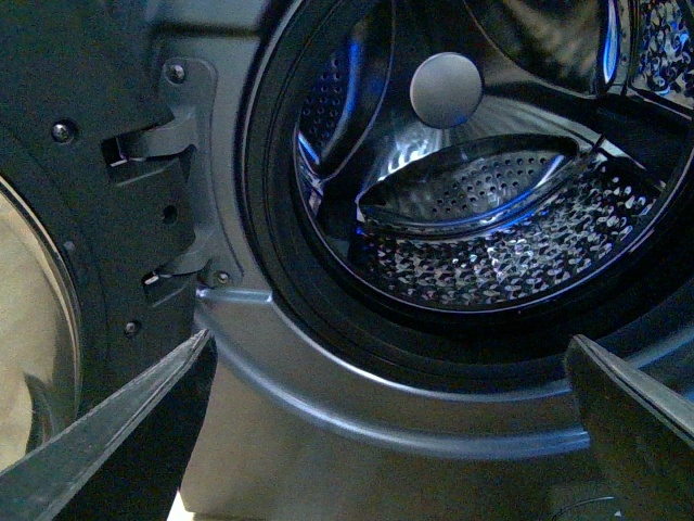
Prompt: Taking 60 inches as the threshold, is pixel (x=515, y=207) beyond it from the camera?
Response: No.

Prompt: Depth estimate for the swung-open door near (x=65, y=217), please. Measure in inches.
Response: ~8.0 inches.

